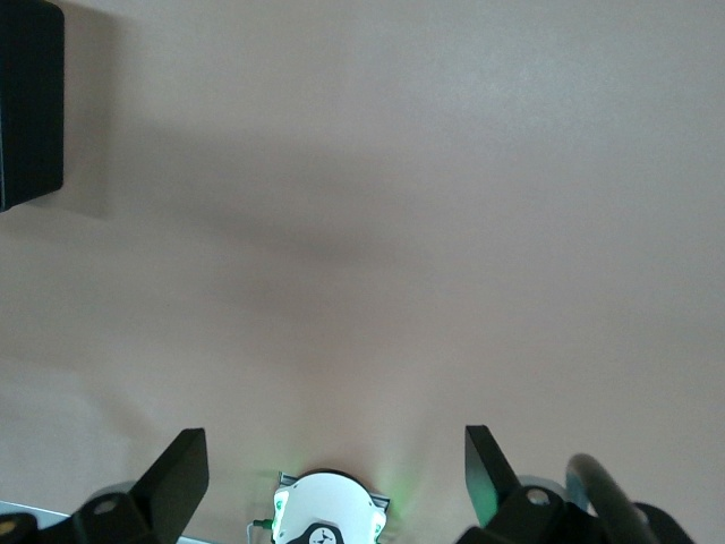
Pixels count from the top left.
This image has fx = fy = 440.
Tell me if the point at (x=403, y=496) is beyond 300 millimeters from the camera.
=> yes
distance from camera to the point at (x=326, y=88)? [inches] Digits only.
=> 20.2
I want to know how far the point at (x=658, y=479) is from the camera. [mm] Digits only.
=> 650
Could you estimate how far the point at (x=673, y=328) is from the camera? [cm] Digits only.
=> 56.6
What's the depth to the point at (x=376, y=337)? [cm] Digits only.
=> 61.9
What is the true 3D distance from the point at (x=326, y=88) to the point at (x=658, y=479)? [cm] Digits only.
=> 72.8
